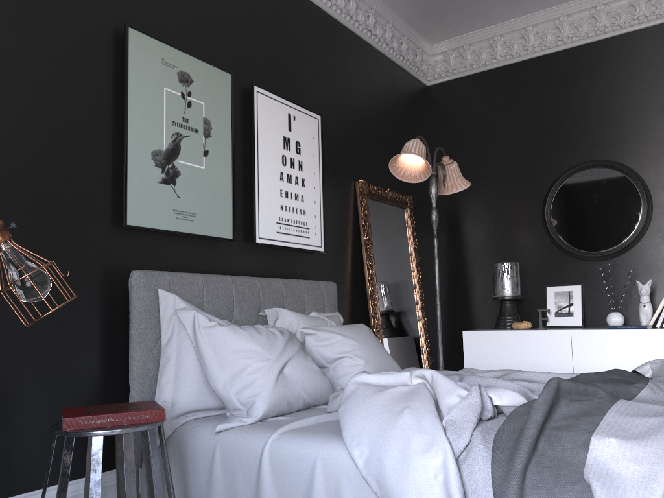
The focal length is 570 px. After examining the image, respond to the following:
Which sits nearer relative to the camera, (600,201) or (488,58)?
(600,201)

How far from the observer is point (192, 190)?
3.29m

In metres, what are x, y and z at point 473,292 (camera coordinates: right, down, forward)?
(1.43, 0.32, 5.84)

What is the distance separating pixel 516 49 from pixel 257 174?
11.1ft

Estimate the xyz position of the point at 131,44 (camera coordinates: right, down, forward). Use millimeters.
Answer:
(-1052, -1136, 3023)

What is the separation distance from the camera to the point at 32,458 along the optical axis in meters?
2.49

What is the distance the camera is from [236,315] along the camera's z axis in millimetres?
3339

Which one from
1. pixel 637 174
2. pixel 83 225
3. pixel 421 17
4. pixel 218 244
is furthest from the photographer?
pixel 421 17

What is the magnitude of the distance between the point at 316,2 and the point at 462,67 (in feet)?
6.87

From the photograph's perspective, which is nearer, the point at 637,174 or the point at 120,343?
the point at 120,343

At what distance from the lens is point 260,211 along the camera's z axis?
3.77m

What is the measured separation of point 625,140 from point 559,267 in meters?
1.26

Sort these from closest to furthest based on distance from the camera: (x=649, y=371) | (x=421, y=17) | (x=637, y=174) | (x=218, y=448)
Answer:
(x=218, y=448)
(x=649, y=371)
(x=637, y=174)
(x=421, y=17)

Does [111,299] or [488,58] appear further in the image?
[488,58]

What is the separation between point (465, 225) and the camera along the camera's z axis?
5.93m

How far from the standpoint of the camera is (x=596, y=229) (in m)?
5.19

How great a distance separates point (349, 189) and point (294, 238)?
3.14 ft

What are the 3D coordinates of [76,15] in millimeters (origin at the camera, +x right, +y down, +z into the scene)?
(-1253, -1205, 2824)

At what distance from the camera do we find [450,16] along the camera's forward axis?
558cm

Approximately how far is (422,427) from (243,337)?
109 centimetres

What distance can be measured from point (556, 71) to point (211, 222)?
3903mm

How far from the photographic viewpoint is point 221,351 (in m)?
2.72

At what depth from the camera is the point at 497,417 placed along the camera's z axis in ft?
7.07
